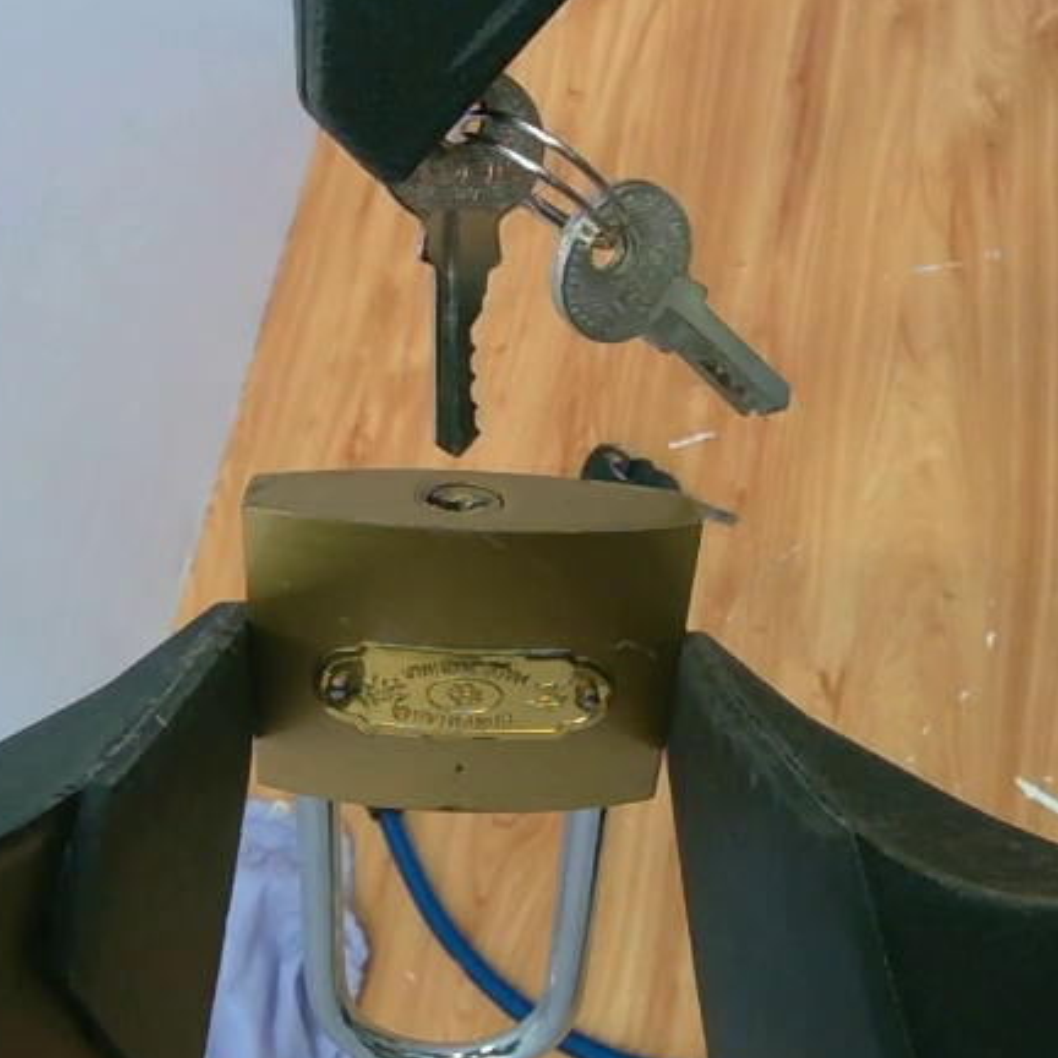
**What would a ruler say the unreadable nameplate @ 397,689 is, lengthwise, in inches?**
1.4 in

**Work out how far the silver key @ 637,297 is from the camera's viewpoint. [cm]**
13.0 cm

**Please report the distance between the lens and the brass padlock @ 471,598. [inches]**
5.0 in

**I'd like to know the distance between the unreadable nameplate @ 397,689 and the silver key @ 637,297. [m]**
0.057 m

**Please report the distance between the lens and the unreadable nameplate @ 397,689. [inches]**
5.2 in

